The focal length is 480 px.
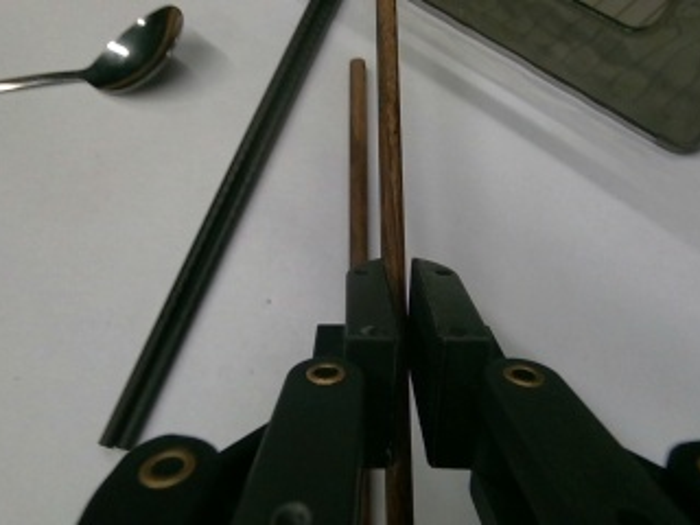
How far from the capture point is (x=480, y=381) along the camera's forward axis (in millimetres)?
70

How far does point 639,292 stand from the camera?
0.147m

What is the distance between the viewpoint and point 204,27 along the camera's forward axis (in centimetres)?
21.1

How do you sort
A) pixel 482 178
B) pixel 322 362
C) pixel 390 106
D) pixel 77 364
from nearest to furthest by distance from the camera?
pixel 322 362, pixel 390 106, pixel 77 364, pixel 482 178

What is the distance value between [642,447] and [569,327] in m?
0.036

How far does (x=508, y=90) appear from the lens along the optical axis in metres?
0.185

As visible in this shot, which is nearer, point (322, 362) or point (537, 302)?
point (322, 362)

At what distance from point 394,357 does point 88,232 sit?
133 millimetres

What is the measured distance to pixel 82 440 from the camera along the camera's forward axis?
12.9 centimetres

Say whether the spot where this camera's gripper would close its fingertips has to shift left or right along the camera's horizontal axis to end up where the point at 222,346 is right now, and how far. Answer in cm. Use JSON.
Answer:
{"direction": "left", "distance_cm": 4.6}

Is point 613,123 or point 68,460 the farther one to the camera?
point 613,123

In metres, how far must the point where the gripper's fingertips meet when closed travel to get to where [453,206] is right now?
0.059

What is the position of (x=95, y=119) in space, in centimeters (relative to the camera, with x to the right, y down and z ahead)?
(-10.1, -5.7, 18.8)

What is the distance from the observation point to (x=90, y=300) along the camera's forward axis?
5.89 inches

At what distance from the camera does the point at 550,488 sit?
0.161ft

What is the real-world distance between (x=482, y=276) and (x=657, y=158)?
0.083 metres

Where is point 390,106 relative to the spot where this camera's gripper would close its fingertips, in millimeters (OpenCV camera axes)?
(1, -46, 7)

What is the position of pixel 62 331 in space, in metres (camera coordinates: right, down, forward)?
(-0.089, 0.021, 0.145)

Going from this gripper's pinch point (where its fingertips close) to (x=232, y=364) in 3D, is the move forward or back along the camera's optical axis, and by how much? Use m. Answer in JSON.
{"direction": "forward", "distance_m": 0.025}

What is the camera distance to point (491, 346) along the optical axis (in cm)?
7.2

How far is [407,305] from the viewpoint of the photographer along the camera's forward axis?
0.315 ft

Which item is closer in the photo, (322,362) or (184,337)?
(322,362)

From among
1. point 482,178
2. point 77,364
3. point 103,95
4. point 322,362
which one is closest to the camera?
point 322,362

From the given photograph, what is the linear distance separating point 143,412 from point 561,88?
186 mm

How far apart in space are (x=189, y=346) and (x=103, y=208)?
64 millimetres

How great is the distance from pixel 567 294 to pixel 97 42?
219 millimetres

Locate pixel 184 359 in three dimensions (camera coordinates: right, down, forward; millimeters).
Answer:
(-48, 29, 139)
